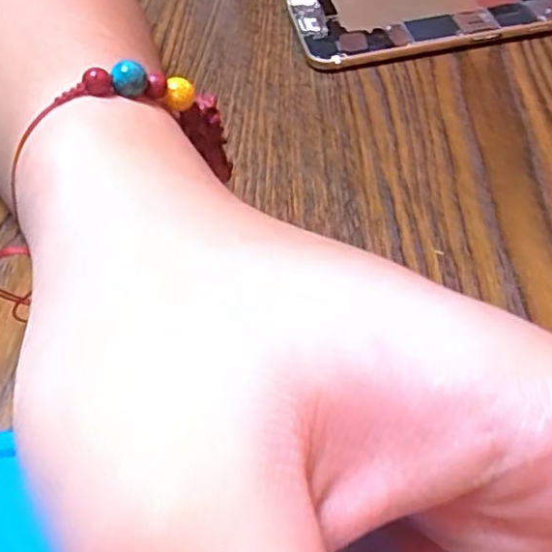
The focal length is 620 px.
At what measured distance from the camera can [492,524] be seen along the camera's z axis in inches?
3.26

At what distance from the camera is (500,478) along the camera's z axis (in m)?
0.077

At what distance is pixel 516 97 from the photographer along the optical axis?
0.744ft

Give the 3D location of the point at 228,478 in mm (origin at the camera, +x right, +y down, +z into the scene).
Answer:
(-5, 24, 79)

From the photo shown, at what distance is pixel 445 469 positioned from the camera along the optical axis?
7.8cm

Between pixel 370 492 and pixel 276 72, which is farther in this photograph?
pixel 276 72

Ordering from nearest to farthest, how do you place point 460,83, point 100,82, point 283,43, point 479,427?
point 479,427 → point 100,82 → point 460,83 → point 283,43

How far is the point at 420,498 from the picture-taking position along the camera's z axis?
0.081 metres

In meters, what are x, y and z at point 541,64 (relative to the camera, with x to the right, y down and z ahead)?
(0.110, -0.087, 0.237)

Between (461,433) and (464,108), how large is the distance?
178mm

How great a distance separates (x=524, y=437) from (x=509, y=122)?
17.5cm

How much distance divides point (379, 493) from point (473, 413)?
0.016 m

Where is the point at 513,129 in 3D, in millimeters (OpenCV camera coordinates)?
(89, -55, 218)

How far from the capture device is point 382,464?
8.1cm

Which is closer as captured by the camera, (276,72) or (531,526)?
(531,526)

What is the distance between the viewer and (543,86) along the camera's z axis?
0.230 metres

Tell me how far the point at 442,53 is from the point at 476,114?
41mm

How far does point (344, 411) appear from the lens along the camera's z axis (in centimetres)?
8.0

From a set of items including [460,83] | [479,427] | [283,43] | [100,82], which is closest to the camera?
[479,427]

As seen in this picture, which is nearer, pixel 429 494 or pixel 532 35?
pixel 429 494

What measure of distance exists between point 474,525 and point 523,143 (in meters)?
0.165

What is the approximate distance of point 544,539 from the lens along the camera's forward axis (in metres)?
0.081
